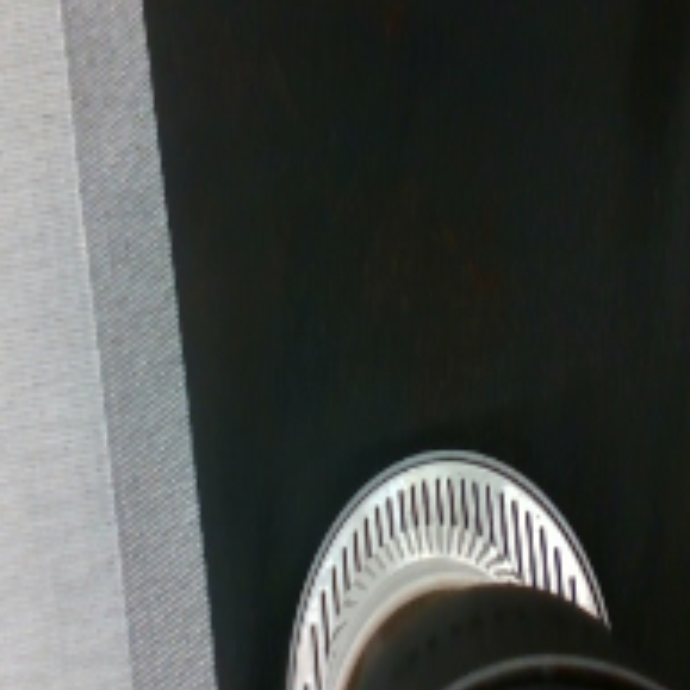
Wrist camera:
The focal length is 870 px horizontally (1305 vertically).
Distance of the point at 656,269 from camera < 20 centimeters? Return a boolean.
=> False
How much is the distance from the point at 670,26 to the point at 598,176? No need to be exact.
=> Around 6 centimeters
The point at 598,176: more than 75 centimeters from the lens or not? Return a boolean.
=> False
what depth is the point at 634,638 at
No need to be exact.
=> Around 42 centimeters
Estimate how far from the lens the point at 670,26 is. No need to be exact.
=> Around 43 centimeters
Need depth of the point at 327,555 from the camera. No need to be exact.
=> Around 41 centimeters
